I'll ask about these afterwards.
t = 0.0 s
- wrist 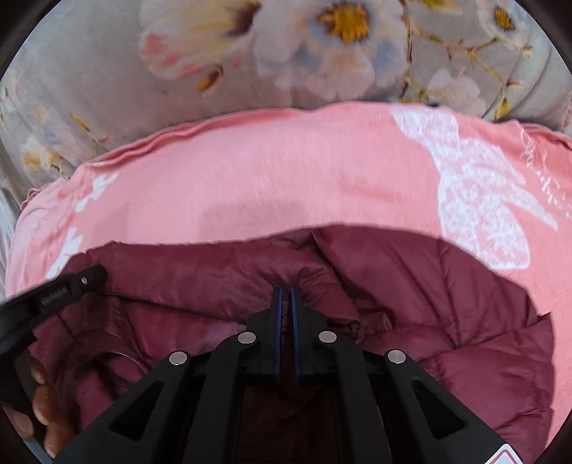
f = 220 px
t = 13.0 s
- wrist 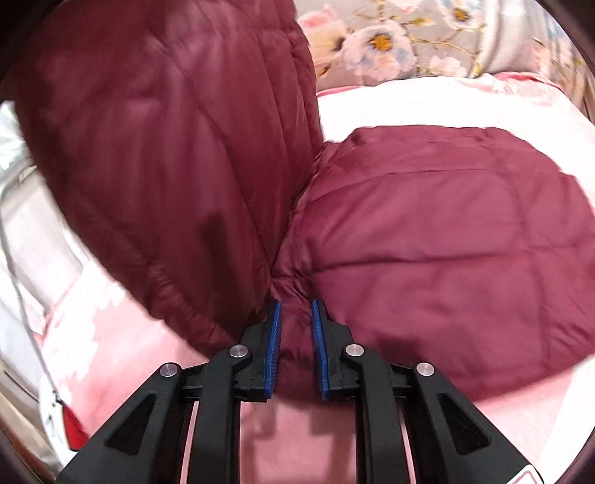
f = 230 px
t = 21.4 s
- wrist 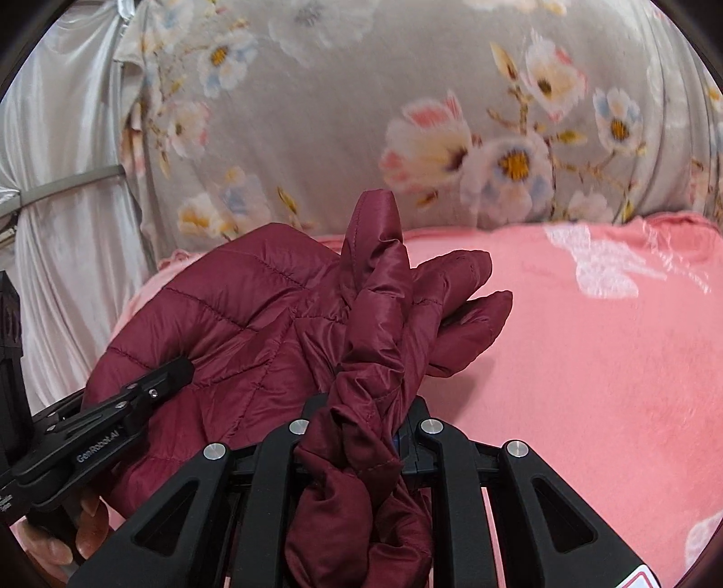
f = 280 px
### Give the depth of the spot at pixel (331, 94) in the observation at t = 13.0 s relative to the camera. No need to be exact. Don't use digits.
Twenty-two inches

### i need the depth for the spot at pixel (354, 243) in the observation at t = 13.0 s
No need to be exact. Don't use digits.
Five inches

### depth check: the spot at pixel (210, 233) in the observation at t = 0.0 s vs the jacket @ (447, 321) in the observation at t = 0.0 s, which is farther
The spot at pixel (210, 233) in the observation at t = 0.0 s

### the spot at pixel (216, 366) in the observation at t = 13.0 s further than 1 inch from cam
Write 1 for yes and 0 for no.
1

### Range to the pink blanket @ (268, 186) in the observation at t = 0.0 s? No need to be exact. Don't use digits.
Eight inches

